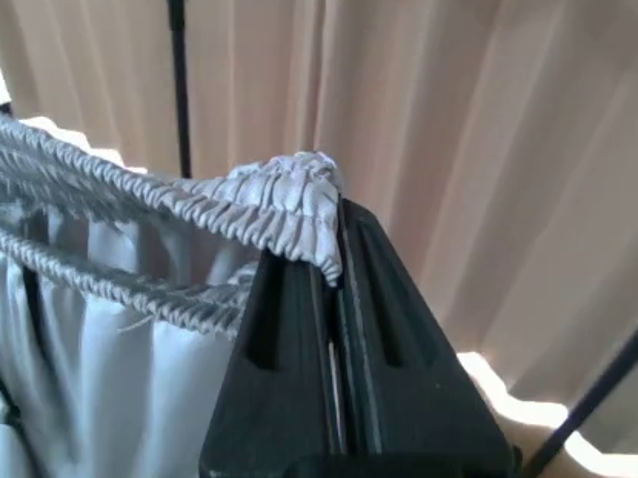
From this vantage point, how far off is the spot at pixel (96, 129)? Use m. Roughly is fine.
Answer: 1.50m.
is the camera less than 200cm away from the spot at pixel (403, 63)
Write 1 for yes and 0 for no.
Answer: 1
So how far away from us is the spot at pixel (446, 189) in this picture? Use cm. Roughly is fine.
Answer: 95cm.
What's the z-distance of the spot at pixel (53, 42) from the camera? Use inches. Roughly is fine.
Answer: 54in.
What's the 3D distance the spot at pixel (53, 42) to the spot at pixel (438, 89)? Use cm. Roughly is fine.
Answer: 113cm.
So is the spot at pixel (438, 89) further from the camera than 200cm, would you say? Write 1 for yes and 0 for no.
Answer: 0
